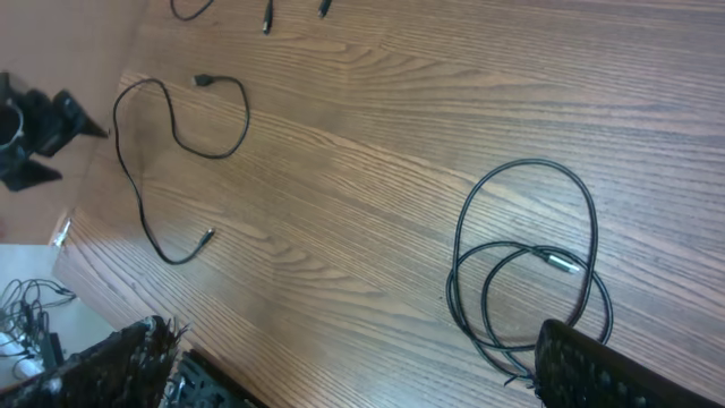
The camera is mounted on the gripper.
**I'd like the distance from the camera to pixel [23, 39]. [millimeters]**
579 millimeters

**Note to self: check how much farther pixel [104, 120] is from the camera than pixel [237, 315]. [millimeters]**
189 millimeters

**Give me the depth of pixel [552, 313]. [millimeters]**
362 millimeters

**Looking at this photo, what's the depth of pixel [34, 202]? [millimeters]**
658 millimeters

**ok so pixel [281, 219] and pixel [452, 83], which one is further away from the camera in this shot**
Pixel [281, 219]

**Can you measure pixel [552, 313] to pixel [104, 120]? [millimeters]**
815 millimeters

